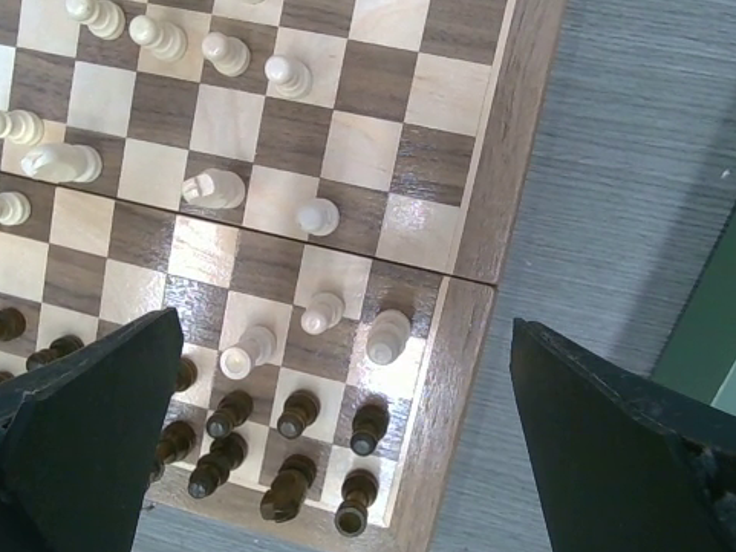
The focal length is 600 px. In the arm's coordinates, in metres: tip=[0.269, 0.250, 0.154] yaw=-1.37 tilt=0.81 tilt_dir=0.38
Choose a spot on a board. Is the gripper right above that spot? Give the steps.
Board: pixel (427, 42)
Going straight down, the gripper lands at: (394, 284)
Offset right in the image ≈ 0.013 m
Offset up in the image ≈ 0.102 m
Image right, in the arm's axes = (cos(yaw), sin(yaw)) = (cos(-1.37), sin(-1.37)) = (0.199, -0.980)
Image up, in the arm's axes = (-sin(yaw), cos(yaw)) = (0.980, 0.199)
Move = offset right × image right + offset up × image up = 0.013 × (0.199, -0.980) + 0.102 × (0.980, 0.199) = (0.103, 0.008) m
Target = tip + move = (0.269, 0.250) + (0.103, 0.008) = (0.372, 0.258) m
Distance to move = √(0.103² + 0.008²) = 0.103 m
Lined up (within 0.02 m)? 0.103 ≥ 0.02, so no
